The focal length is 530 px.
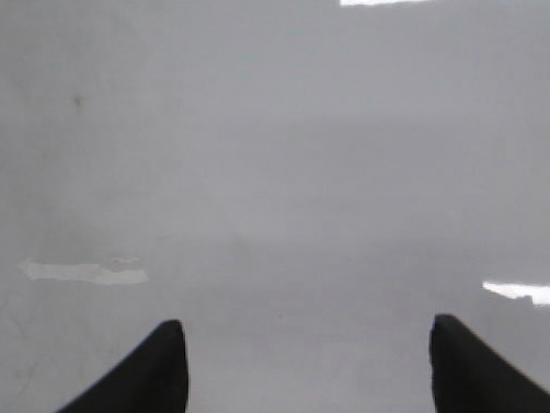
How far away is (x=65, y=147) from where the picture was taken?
272mm

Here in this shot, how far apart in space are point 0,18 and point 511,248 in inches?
10.62

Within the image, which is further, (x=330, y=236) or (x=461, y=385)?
(x=330, y=236)

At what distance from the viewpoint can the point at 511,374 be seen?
88 mm

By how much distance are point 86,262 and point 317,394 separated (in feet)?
0.42

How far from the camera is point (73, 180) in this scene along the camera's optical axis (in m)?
0.27

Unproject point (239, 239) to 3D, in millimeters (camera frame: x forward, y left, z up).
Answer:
(245, 16, -15)

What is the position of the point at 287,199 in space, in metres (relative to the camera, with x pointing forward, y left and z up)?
(0.239, -0.006, 0.003)

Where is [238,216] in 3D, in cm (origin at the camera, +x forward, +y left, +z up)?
(24.6, 1.7, -0.4)

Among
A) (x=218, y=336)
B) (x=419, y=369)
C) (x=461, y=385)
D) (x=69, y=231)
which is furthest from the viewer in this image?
(x=69, y=231)

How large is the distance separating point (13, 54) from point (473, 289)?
0.816ft

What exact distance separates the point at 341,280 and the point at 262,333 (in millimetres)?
43

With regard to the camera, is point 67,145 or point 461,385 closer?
point 461,385

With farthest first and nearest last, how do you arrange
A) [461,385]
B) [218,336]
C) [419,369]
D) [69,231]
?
[69,231], [218,336], [419,369], [461,385]

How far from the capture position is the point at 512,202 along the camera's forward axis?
0.21 metres

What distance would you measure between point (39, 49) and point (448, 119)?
0.662 feet

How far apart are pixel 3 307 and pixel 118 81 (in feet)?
0.41

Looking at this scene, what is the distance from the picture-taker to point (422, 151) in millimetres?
222

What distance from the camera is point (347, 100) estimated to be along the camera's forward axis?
0.761ft

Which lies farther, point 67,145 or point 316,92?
point 67,145

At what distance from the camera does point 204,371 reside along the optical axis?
0.25 m

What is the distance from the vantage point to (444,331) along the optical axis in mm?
107

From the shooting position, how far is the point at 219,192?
248 millimetres
